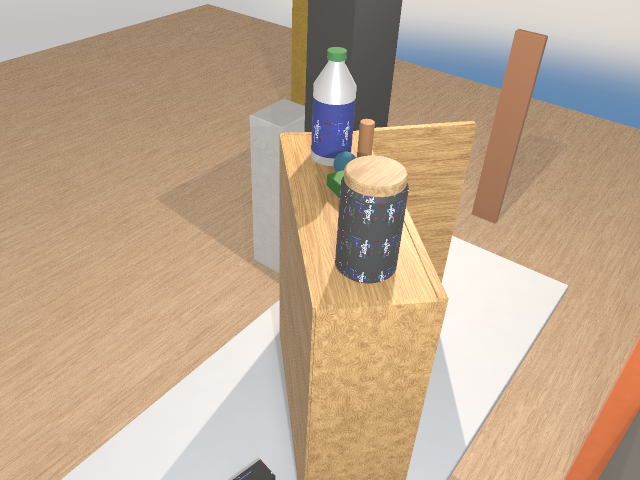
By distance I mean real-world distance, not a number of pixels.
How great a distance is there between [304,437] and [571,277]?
95.19 inches

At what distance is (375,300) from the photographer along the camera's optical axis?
743mm

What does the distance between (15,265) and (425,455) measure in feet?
7.917

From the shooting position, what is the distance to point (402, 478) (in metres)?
1.001

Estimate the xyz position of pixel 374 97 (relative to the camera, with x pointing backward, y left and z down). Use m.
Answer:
(-2.190, -0.202, -0.528)

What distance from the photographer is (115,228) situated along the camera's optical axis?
313.1 cm

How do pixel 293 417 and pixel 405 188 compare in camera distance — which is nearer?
pixel 405 188

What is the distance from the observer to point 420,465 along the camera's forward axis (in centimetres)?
113.6

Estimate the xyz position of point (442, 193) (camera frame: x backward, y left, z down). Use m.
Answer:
(-1.246, -0.258, -0.098)

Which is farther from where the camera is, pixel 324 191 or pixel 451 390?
pixel 451 390

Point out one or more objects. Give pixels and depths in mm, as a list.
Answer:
- bottle (333, 109): 942 mm
- jar (371, 218): 698 mm

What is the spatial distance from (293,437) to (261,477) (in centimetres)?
10.6

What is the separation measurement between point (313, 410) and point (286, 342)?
0.358 meters

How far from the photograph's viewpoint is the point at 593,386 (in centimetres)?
241.5

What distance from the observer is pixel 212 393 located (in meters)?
1.250

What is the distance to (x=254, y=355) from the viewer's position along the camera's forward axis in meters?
1.339

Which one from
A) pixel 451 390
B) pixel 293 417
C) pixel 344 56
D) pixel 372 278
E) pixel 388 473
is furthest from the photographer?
pixel 451 390

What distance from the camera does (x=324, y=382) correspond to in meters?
0.810
